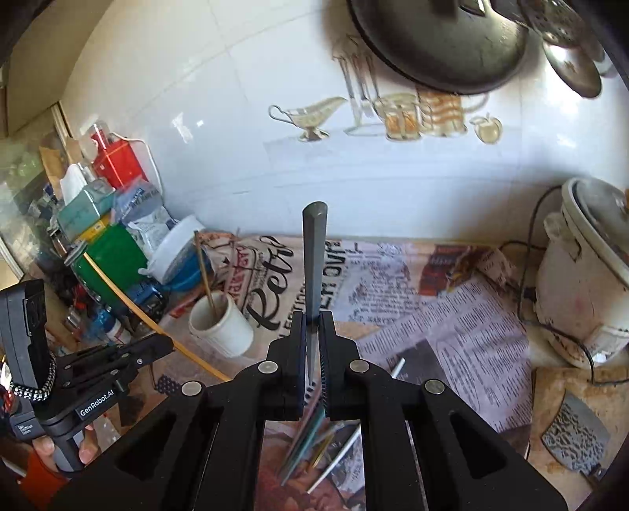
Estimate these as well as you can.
Compared with the spot at <256, 129>, is the spot at <458, 332> farther from the camera? True or false?
Answer:
False.
does the spot at <223, 369> exceed 67 cm in distance from the camera
True or false?
Answer:
False.
Compute the norm of the vector from the spot at <499, 177> to the spot at <223, 369>. Reply in plain English.
Answer:
Measured point to point, the spot at <499, 177> and the spot at <223, 369> are 57.4 cm apart.
Work out which of the spot at <168, 328> and the spot at <499, 177> is closer to the camera. Reply in plain English.
Answer:
Of the spot at <168, 328> and the spot at <499, 177>, the shallower in depth is the spot at <499, 177>.
the depth at the spot at <489, 152>? Reply in plain English.
Answer:
The distance from the camera to the spot at <489, 152> comes out to 26.6 cm.
From this vantage point, how far off is the spot at <366, 334>? Reply in plain English.
Answer:
In camera coordinates, the spot at <366, 334> has a depth of 37.1 cm.
